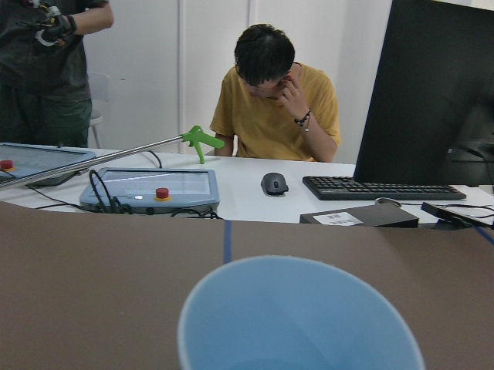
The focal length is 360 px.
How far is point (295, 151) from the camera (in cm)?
124.1
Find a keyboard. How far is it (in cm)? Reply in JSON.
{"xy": [335, 188], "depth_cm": 93.5}
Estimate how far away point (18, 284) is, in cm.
37.4
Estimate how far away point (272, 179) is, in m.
0.924
